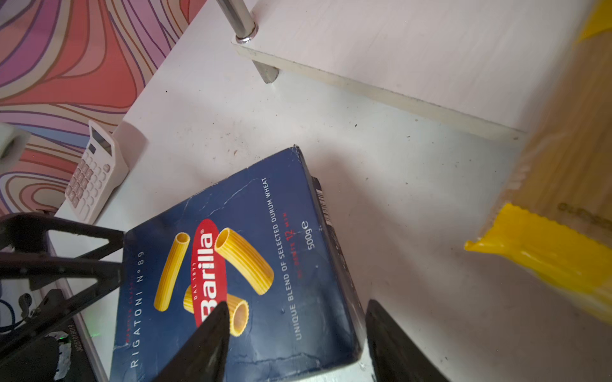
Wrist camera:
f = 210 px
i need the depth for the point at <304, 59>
0.21 meters

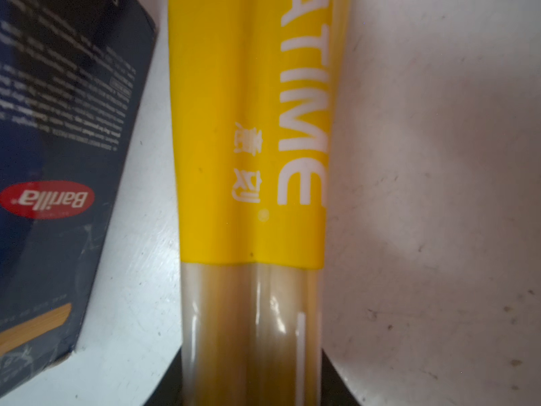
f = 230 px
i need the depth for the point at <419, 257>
0.11 meters

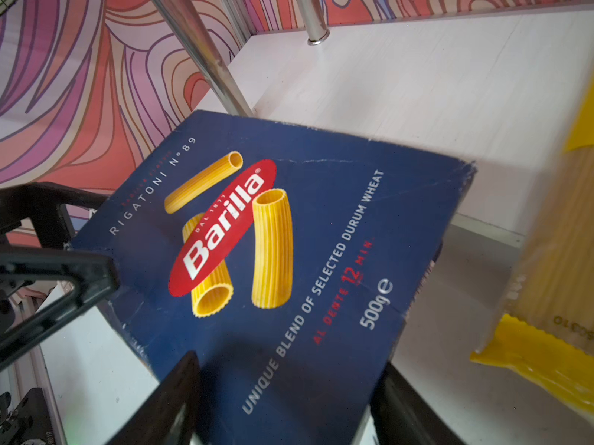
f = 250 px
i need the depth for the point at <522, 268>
0.14 meters

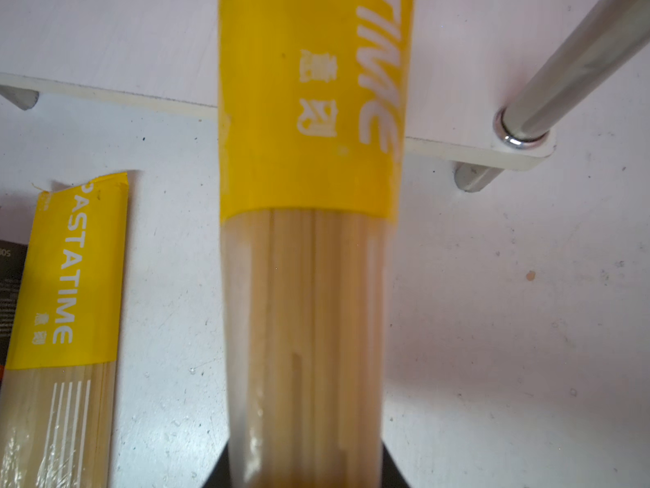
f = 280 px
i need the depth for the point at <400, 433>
0.20 meters

